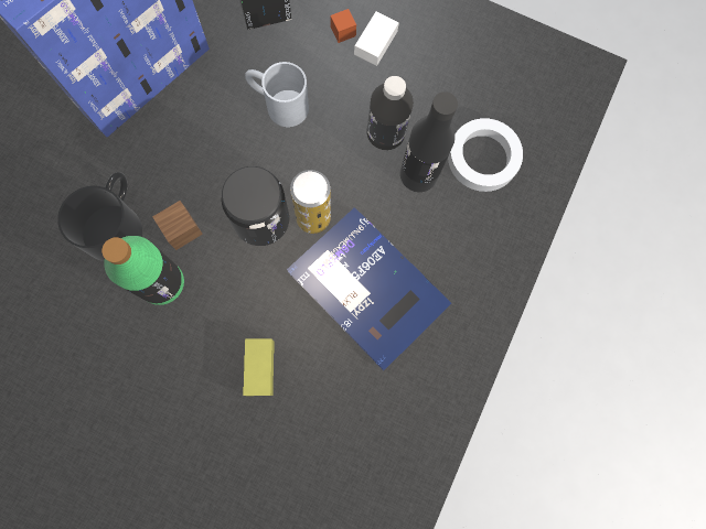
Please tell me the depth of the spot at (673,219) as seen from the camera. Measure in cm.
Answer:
161.1 cm
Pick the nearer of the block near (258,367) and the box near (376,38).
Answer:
the block
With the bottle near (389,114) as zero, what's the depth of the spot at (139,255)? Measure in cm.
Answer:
-11.2 cm
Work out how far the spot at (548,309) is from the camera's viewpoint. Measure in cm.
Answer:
154.6 cm
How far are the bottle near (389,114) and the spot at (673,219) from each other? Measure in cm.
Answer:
110.5 cm
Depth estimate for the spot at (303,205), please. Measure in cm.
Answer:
79.8 cm
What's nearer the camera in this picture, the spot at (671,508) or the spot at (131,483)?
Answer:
the spot at (131,483)
